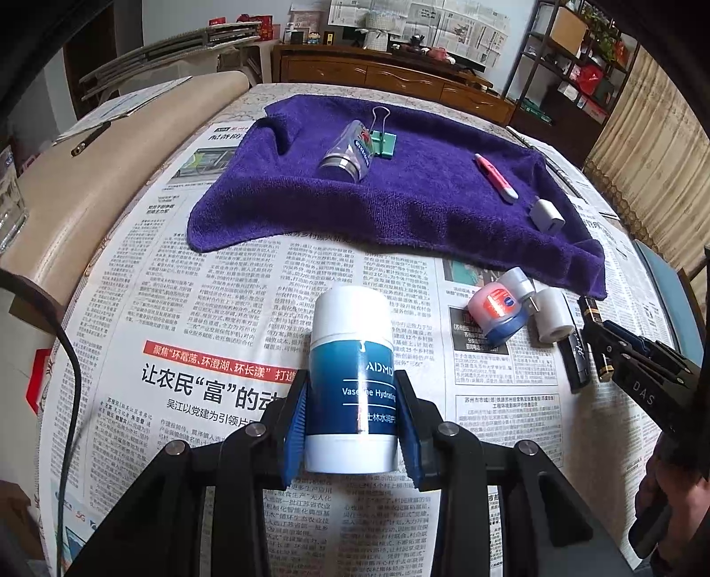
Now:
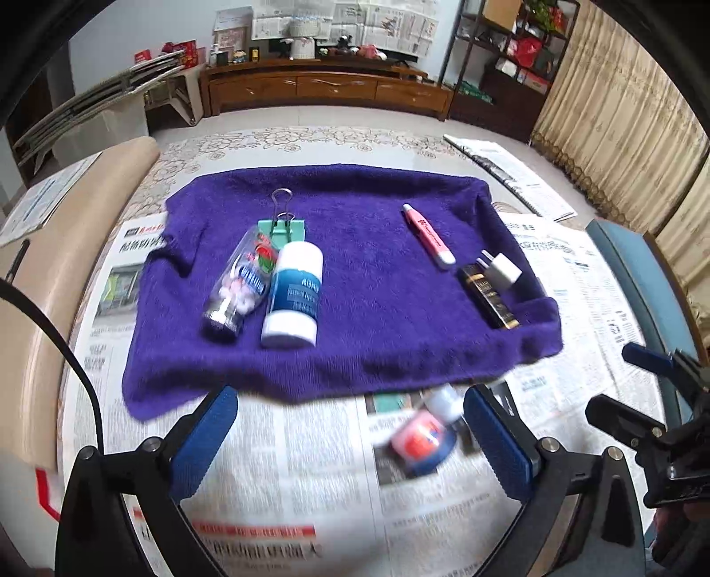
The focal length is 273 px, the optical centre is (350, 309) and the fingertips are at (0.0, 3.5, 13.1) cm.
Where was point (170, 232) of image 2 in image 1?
[279, 113]
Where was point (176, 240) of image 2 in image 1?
[285, 117]
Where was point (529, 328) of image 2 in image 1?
[580, 250]
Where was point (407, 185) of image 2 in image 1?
[477, 142]
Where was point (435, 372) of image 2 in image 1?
[501, 255]
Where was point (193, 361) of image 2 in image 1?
[294, 181]
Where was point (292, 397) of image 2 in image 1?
[380, 238]
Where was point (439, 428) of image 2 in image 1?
[514, 300]
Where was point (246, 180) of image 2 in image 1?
[343, 105]
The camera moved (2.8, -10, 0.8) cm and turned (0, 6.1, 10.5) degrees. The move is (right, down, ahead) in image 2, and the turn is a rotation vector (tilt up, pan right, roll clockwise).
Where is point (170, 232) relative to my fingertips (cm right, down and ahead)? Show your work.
Match in image 1: (279, 113)
Lens distortion: too large to triangulate
Depth ≈ 18.0 cm
Right of the camera ≈ -14.6 cm
Down from the camera ≈ -6.2 cm
Offset = (right, down, depth) − fingertips = (-14.6, -6.2, 18.0) − (0.0, 3.5, 13.1) = (-14.6, -9.7, 4.9) cm
Between the fingers? no
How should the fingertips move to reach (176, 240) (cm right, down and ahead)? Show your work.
Match in image 1: (285, 117)
Lens distortion: too large to triangulate
Depth ≈ 17.7 cm
Right of the camera ≈ -13.5 cm
Down from the camera ≈ -5.3 cm
Offset = (right, down, depth) − fingertips = (-13.5, -5.3, 17.7) − (0.0, 3.5, 13.1) = (-13.5, -8.8, 4.6) cm
Between the fingers? no
